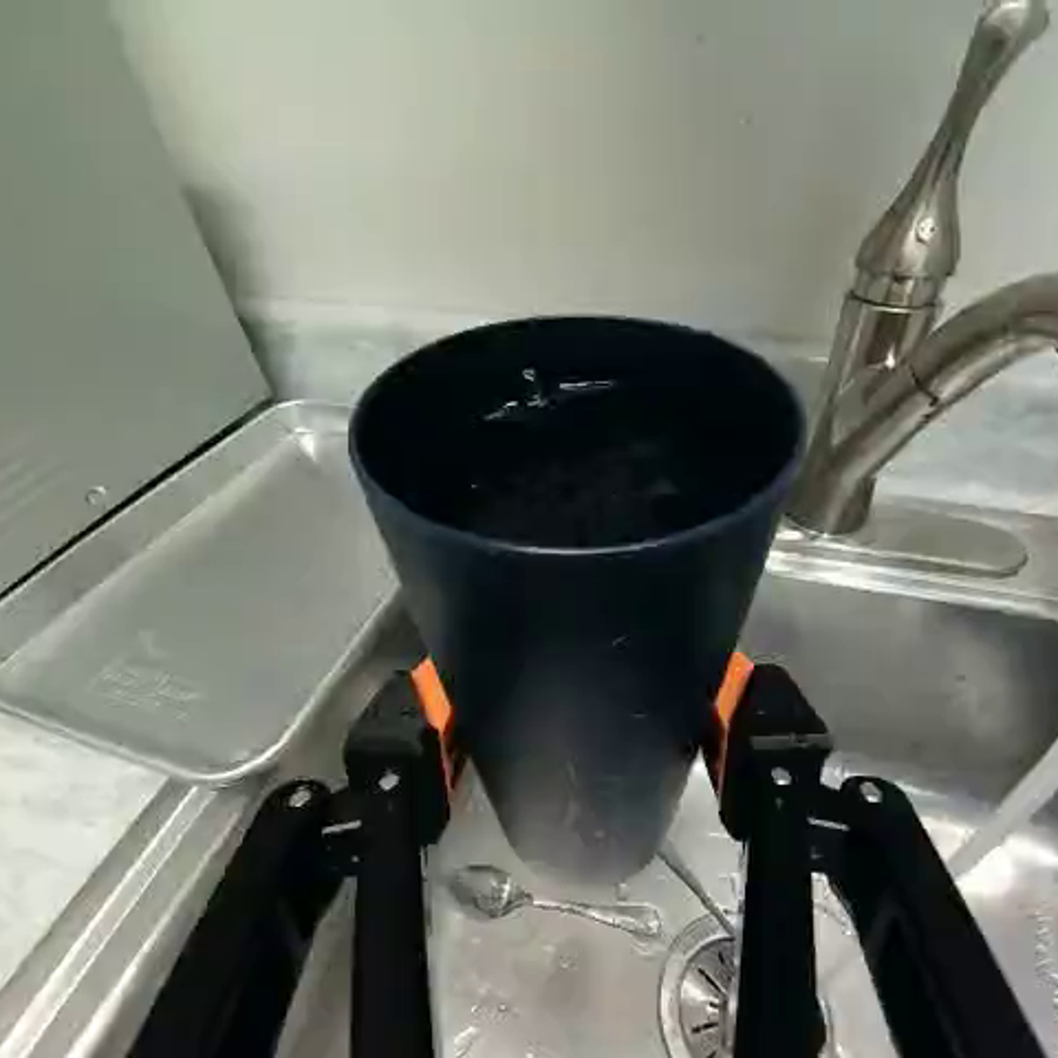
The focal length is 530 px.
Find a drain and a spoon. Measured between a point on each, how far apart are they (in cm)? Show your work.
Drain: at (699, 970), depth: about 36.9 cm
Spoon: at (488, 891), depth: about 39.5 cm
Gap across the image: about 16.0 cm
Depth gap = 39.5 - 36.9 = 2.6 cm
Distance = sqrt(gap across the image^2 + depth gap^2) = sqrt(16.0^2 + 2.6^2) = 16.2 cm
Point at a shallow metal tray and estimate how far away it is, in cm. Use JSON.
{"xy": [190, 633], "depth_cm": 32.0}
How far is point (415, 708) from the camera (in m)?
0.132
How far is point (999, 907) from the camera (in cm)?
37.1
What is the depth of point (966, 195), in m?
0.325
